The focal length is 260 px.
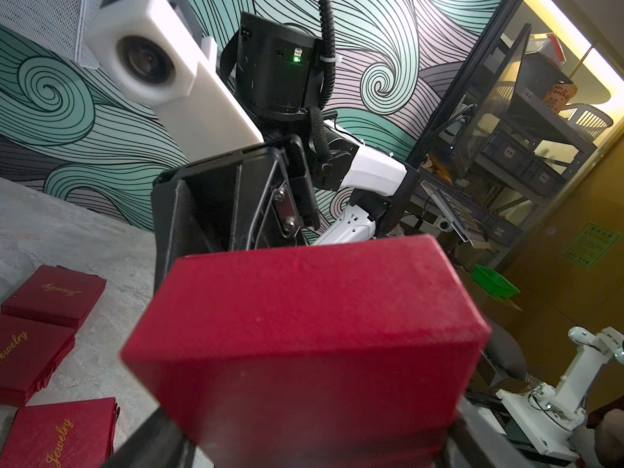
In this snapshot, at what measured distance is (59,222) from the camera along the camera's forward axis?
0.531 metres

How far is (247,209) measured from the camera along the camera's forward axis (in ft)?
0.420

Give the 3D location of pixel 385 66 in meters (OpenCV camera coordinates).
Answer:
(0.170, -0.365, 0.618)

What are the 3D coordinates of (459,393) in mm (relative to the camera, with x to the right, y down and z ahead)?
(39, 40, 69)

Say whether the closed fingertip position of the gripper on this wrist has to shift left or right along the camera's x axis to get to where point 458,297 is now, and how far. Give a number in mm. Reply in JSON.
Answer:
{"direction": "right", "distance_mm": 36}

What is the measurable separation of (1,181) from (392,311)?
2.691 ft

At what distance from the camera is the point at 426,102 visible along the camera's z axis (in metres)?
0.667

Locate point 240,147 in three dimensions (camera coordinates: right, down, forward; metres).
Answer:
(-0.046, -0.052, 0.168)

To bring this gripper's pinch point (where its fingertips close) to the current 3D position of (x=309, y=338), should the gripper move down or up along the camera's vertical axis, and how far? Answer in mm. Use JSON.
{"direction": "up", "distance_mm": 29}

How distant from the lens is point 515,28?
2.077 feet

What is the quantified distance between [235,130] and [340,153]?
0.169 meters

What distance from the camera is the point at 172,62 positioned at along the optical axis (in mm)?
119

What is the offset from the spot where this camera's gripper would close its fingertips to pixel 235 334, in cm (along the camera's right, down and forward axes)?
(-1.8, -3.0, -3.2)

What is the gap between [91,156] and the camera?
608 mm

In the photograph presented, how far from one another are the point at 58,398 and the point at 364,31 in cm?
78.2

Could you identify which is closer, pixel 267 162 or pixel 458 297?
pixel 458 297

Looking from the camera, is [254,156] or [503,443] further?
[254,156]

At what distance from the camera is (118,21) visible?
105 mm

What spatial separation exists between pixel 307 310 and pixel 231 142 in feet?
0.428

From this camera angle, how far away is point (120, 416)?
1.070 feet

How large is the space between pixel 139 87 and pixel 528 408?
0.777 m

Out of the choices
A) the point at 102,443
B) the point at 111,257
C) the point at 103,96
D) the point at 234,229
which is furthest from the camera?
the point at 103,96

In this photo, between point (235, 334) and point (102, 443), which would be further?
point (102, 443)

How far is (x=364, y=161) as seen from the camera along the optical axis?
14.08 inches

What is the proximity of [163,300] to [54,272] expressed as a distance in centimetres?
48.4

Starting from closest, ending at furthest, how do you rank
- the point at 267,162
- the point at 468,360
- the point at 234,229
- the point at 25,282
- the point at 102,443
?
the point at 468,360 → the point at 234,229 → the point at 267,162 → the point at 102,443 → the point at 25,282

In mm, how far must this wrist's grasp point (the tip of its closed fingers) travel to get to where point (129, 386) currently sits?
391
